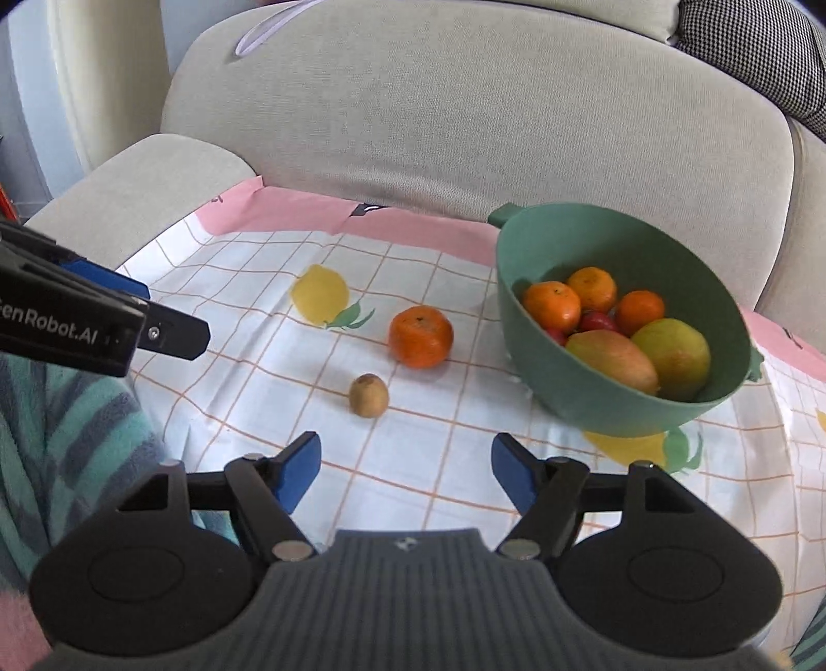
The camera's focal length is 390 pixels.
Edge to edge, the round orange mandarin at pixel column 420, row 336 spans four centimetres.
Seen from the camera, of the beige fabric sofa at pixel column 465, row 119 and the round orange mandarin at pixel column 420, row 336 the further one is the beige fabric sofa.
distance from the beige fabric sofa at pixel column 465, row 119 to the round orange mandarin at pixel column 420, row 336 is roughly twenty-nine centimetres
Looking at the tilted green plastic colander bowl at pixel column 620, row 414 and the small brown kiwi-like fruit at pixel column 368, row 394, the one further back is the small brown kiwi-like fruit.
